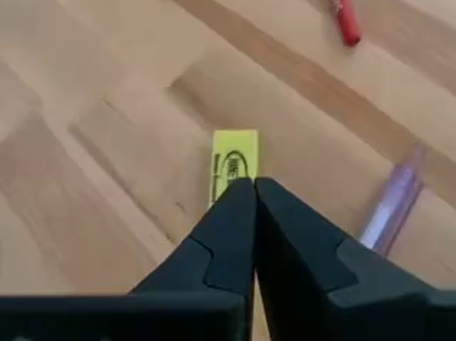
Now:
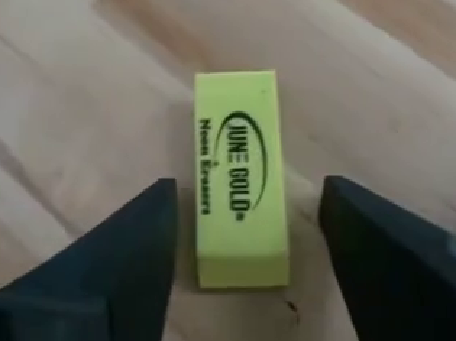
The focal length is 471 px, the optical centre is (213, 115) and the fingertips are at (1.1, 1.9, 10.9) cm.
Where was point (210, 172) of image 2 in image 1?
[217, 181]
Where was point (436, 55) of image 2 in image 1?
[350, 124]
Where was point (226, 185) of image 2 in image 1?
[225, 187]
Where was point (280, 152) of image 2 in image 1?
[255, 172]
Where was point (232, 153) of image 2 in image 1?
[229, 172]
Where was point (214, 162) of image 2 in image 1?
[220, 176]
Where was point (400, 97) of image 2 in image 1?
[327, 146]
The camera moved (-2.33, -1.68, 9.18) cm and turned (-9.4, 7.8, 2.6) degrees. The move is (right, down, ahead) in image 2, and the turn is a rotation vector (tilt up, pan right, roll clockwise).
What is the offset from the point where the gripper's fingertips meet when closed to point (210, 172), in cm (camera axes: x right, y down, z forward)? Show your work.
In image 1: (217, 181)
Lens distortion: small
With the camera's turn undone = (217, 181) rotated by (9.4, -7.8, -2.6) degrees = (154, 105)
Parallax in y = 105 − 172 = -67 px
Pixels from centre = 105 − 115 = -10 px
Depth = (focal length × move down − pixels from centre × move ahead) ÷ parallax = (471 × (-1.68) − (-10) × 9.18) ÷ (-67) = (-791.28 − (-91.8)) ÷ (-67) = -699.48 ÷ (-67) = 10.4 cm
Right of the camera = (x − centre x) × depth ÷ focal length = (210 − 213) × 10.4 ÷ 471 = -0.1 cm
Down from the camera = (y − centre y) × depth ÷ focal length = (172 − 115) × 10.4 ÷ 471 = 1.3 cm
Offset = (right, down, depth) − fingertips = (-0.1, 1.3, 10.4) − (1.1, 1.9, 10.9) = (-1.2, -0.6, -0.5) cm
If I closed now, would that point be between the fingertips? yes
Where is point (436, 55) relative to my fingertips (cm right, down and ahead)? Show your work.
In image 1: (350, 124)
Lens distortion: small
With the camera's turn undone = (350, 124) rotated by (9.4, -7.8, -2.6) degrees = (282, 42)
Parallax in x = 282 − 436 = -154 px
Pixels from centre = 282 − 213 = 69 px
Depth = (focal length × move right − pixels from centre × move ahead) ÷ parallax = (471 × (-2.33) − 69 × 9.18) ÷ (-154) = (-1097.43 − 633.42) ÷ (-154) = -1730.85 ÷ (-154) = 11.2 cm
Right of the camera = (x − centre x) × depth ÷ focal length = (436 − 213) × 11.2 ÷ 471 = 5.3 cm
Down from the camera = (y − centre y) × depth ÷ focal length = (55 − 115) × 11.2 ÷ 471 = -1.4 cm
Offset = (right, down, depth) − fingertips = (5.3, -1.4, 11.2) − (1.1, 1.9, 10.9) = (4.2, -3.3, 0.3) cm
If I closed now, would that point be between the fingertips? no
